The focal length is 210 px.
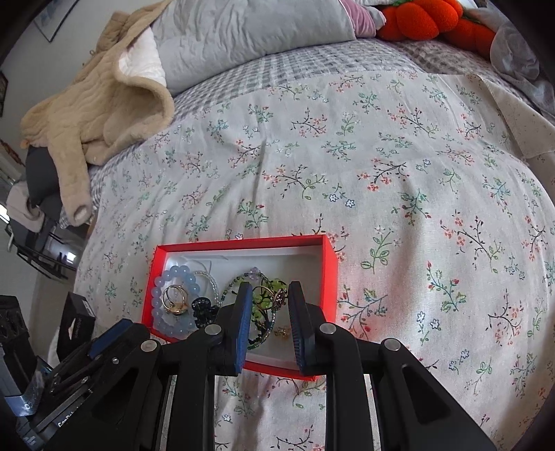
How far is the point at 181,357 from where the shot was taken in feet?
0.219

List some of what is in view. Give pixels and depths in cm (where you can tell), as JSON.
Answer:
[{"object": "red box", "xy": [331, 263]}, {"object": "green beaded bracelet", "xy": [263, 298]}, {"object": "beige fleece jacket", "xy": [93, 103]}, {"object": "blue bead bracelet", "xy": [173, 272]}, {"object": "black hair clip", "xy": [203, 308], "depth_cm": 16.8}]

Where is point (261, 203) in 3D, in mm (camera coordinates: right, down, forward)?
(-11, -35, 240)

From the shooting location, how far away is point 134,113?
53.8cm

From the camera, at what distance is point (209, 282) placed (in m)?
0.188

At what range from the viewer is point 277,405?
0.460ft

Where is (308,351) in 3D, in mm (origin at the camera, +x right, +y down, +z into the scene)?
(14, 42, 68)

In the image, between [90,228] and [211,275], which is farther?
[90,228]

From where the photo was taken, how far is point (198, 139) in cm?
35.8

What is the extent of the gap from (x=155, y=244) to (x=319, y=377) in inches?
11.08

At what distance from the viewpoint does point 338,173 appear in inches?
8.76

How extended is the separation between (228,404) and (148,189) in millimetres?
427

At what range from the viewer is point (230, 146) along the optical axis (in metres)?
0.333

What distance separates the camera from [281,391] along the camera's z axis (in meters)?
0.146

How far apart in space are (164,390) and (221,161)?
1.129 feet

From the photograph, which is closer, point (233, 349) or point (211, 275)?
point (233, 349)

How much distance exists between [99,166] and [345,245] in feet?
3.103

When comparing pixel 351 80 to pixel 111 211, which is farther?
pixel 111 211
